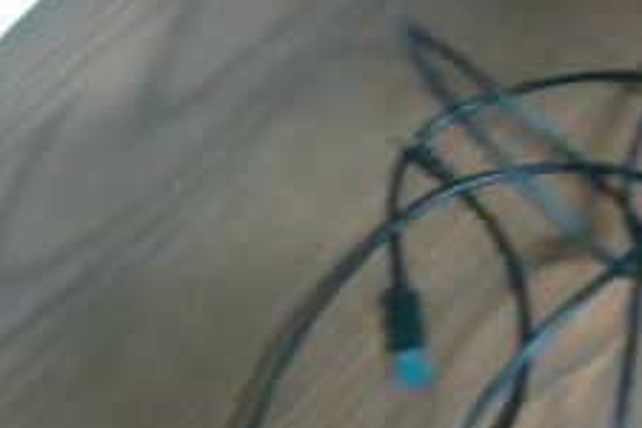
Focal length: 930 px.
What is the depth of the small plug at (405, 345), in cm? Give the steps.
Physical size ≈ 4.3 cm
Edge pixels: (397, 287), (412, 386)
Size in the image = √((412 − 397)² + (386 − 287)²) = 100 px
Distance = focal length × physical size ÷ size in the image = 930 × 4.3 ÷ 100 = 40.0 cm
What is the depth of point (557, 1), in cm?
44.7
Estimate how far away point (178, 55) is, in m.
0.471
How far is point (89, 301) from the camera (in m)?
0.429
